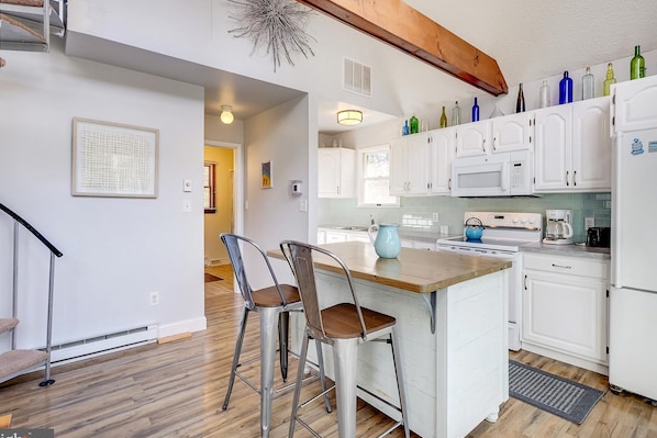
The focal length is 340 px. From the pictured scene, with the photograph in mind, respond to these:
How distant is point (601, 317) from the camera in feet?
7.97

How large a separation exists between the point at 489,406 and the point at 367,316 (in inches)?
36.2

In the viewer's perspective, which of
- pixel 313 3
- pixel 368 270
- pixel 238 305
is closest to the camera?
pixel 368 270

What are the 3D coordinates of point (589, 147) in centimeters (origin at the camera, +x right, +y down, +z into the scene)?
(213, -58, 274)

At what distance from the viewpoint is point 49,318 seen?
2.35 meters

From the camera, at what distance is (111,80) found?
112 inches

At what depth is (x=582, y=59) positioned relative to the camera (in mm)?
3042

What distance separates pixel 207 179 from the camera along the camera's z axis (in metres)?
6.98

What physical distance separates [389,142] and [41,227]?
3835mm

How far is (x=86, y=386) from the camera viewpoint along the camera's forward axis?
2.30 metres

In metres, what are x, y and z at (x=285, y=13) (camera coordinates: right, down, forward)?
(-0.42, -1.99, 3.24)

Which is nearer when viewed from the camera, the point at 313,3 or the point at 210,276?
the point at 313,3

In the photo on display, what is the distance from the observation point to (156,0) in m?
2.55

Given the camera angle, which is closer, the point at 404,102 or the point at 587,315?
the point at 587,315

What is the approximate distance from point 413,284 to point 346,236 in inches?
128

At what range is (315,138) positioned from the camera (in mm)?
3592

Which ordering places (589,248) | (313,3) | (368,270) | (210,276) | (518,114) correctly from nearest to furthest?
(368,270)
(313,3)
(589,248)
(518,114)
(210,276)

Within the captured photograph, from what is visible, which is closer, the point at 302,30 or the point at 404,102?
the point at 302,30

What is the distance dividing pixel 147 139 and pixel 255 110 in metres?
1.44

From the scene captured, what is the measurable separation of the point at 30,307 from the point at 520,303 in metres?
3.89

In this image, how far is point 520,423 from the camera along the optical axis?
190 cm

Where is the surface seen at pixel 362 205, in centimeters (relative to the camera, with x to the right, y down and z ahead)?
(51, -20, 505)

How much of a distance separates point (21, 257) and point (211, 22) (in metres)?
2.34
